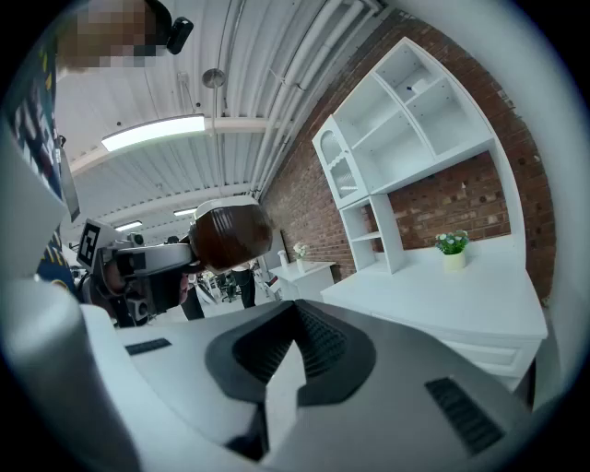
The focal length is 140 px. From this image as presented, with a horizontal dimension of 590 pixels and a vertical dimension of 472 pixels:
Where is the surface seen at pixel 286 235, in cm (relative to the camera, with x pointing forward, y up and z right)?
(285.7, -3.0, -17.5)

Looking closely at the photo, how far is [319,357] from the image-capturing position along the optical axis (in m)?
0.070

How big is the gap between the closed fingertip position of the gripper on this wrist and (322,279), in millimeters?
1568

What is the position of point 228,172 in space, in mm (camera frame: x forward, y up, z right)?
(2648, 1299, -1410)

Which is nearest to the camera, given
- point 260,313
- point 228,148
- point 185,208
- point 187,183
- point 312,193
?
point 260,313

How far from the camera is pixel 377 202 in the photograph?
30.49 inches

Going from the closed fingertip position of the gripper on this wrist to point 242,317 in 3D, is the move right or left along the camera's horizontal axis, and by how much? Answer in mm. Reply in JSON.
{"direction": "left", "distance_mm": 24}

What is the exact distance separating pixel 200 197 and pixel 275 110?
8.933ft

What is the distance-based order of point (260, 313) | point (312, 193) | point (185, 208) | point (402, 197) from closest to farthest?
point (260, 313) → point (402, 197) → point (312, 193) → point (185, 208)

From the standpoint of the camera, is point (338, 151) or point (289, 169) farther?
point (289, 169)

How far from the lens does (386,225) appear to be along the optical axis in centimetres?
77.5

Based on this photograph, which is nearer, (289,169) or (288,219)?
(289,169)

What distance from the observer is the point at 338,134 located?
2.606ft

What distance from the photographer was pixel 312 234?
1999 millimetres

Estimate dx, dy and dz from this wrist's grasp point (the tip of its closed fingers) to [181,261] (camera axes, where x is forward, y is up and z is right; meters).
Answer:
(0.028, 0.021, -0.125)

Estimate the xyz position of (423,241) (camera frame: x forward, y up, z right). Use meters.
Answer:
(0.751, -0.048, 0.881)

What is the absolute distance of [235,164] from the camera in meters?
2.459

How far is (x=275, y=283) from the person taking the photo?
2.123 m

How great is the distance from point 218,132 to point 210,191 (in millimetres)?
1895

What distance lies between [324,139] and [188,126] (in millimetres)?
1369

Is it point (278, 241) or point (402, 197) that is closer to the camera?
point (402, 197)

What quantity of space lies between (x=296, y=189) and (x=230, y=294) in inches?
128.71

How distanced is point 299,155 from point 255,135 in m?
0.822

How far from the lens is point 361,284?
2.515 feet

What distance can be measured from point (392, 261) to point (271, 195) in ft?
9.142

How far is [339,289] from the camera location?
81.2 centimetres

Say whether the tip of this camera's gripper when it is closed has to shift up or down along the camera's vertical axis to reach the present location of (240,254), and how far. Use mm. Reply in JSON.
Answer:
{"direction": "up", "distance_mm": 34}
